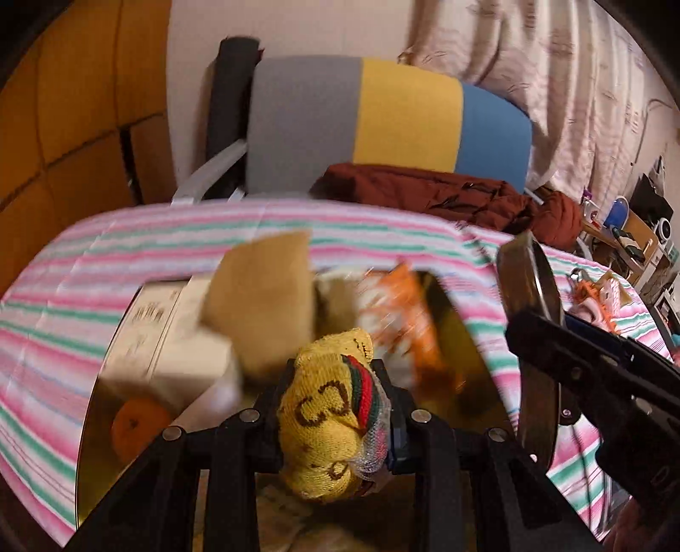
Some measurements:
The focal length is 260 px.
range to pixel x=448, y=178 ... 0.791 m.
distance the yellow knitted sock at x=327, y=421 to the striped-cloth bench at x=128, y=238 ... 0.438 m.
the yellow knitted sock at x=327, y=421 distance from viewpoint ... 0.064 m.
d(pixel x=347, y=131, pixel x=415, y=465) ... 0.915 m.
3D distance between pixel x=291, y=178 and pixel x=303, y=377 ... 0.895 m.
est. distance pixel x=290, y=114 to pixel x=117, y=329 ... 0.855 m.
camera range to the striped-cloth bench at x=128, y=238 ... 0.319 m.
